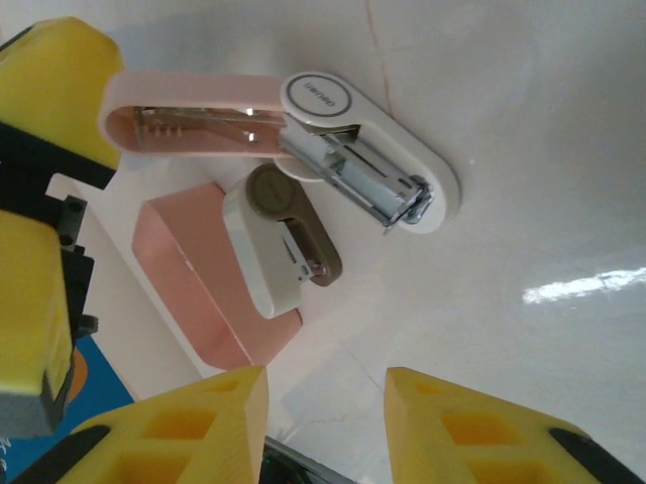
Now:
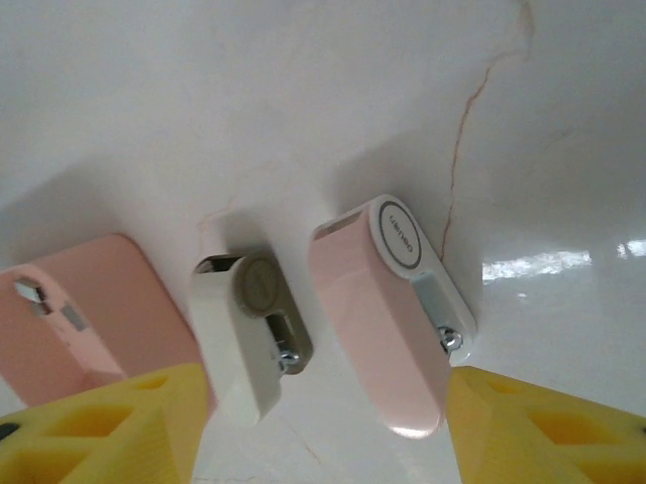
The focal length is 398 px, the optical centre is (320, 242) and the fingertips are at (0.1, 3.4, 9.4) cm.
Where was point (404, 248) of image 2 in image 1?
[321, 103]
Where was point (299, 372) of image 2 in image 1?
[327, 285]
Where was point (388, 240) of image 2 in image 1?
[299, 97]
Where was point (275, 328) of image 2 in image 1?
[297, 234]
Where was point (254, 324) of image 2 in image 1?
[269, 225]
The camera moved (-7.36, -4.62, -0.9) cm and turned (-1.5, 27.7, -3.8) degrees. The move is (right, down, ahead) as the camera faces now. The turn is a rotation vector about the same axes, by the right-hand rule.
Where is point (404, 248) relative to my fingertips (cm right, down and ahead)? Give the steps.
In image 1: (321, 103)
Lens distortion: small
Without the rotation = (321, 103) rotated by (1.5, -27.7, 3.8) degrees = (123, 67)
Shift in x = 123 - 404 = -281 px
Pixels from centre = 123 - 320 = -197 px
Depth = (focal length * move right - pixels from centre * move ahead) / shift = (398 * (-7.36) - (-197) * (-0.9)) / (-281) = (-2929.28 - 177.3) / (-281) = -3106.58 / (-281) = 11.1 cm
Right of the camera = (x - centre x) * depth / focal length = (404 - 320) * 11.1 / 398 = 2.3 cm
Down from the camera = (y - centre y) * depth / focal length = (248 - 242) * 11.1 / 398 = 0.2 cm
Offset = (right, down, depth) - fingertips = (2.3, 0.2, 11.1) - (0.1, 3.4, 9.4) = (2.2, -3.2, 1.7) cm
Would the fingertips close on that exact spot? no
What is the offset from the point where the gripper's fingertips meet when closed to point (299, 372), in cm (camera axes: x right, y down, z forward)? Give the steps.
In image 1: (327, 285)
Lens distortion: small
Without the rotation = (327, 285) rotated by (1.5, -27.7, 3.8) degrees = (117, 272)
Shift in x = 117 - 299 = -182 px
Pixels from centre = 117 - 320 = -203 px
Depth = (focal length * move right - pixels from centre * move ahead) / shift = (398 * (-7.36) - (-203) * (-0.9)) / (-182) = (-2929.28 - 182.7) / (-182) = -3111.98 / (-182) = 17.1 cm
Right of the camera = (x - centre x) * depth / focal length = (299 - 320) * 17.1 / 398 = -0.9 cm
Down from the camera = (y - centre y) * depth / focal length = (372 - 242) * 17.1 / 398 = 5.6 cm
Offset = (right, down, depth) - fingertips = (-0.9, 5.6, 17.1) - (0.1, 3.4, 9.4) = (-1.0, 2.2, 7.7) cm
Would the fingertips close on that exact spot? no
